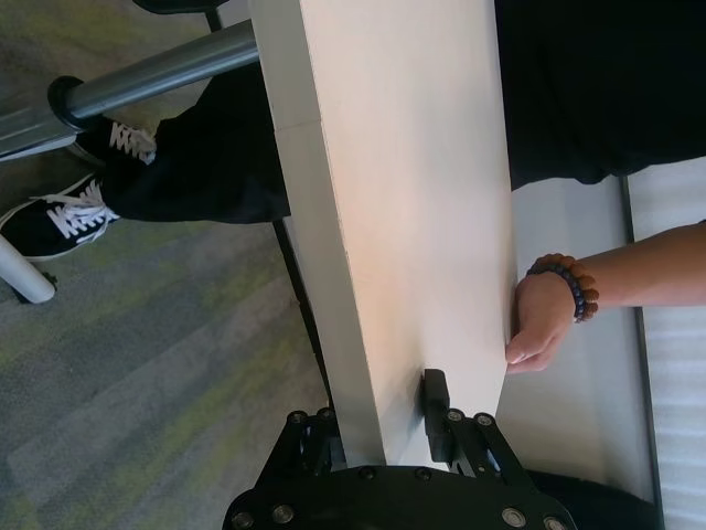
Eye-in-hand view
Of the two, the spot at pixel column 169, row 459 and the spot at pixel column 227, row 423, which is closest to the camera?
The nearer one is the spot at pixel column 169, row 459.
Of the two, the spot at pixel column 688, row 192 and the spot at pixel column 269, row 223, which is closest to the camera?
The nearer one is the spot at pixel column 688, row 192.
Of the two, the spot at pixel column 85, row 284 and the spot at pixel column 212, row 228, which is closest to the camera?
The nearer one is the spot at pixel column 85, row 284.
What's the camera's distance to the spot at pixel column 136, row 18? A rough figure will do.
Estimated at 92 centimetres.
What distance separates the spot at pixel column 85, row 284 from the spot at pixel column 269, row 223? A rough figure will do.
Roughly 58 centimetres.
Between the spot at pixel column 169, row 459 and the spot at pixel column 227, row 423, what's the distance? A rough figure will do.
Estimated: 17 centimetres.
